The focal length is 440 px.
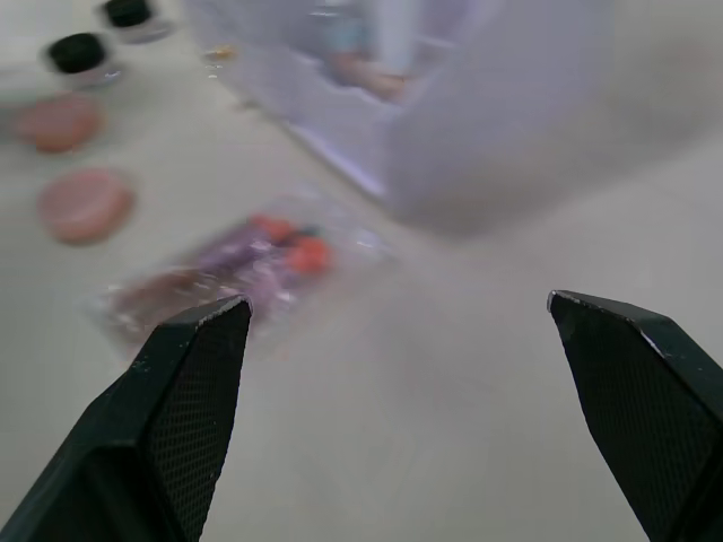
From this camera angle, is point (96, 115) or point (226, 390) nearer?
point (226, 390)

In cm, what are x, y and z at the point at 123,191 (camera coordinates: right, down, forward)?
(-15.9, -5.1, 29.3)

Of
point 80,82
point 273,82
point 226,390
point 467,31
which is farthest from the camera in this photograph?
point 80,82

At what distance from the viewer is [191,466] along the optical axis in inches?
2.58

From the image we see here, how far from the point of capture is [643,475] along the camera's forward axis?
0.227 ft

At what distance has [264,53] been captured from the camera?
280 millimetres

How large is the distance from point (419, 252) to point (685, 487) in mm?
189

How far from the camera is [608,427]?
7.9cm

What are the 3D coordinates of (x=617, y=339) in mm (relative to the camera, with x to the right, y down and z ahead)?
(44, 13, 76)

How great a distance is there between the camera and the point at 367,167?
10.04 inches

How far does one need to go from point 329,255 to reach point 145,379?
0.19 metres

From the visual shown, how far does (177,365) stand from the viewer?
6.4 cm

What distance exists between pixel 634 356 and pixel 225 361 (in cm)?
7.1

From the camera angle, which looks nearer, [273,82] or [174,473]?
[174,473]

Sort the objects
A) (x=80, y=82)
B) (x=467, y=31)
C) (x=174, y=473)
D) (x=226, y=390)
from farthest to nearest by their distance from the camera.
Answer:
1. (x=80, y=82)
2. (x=467, y=31)
3. (x=226, y=390)
4. (x=174, y=473)

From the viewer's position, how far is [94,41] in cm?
39.2

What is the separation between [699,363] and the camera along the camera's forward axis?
6.4cm

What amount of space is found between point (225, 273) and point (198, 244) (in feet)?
0.11

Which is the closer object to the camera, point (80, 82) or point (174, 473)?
point (174, 473)

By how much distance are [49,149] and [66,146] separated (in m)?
0.01

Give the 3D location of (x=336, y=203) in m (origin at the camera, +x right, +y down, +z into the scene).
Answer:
(-0.016, -0.039, 0.274)

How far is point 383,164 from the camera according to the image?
0.24 meters
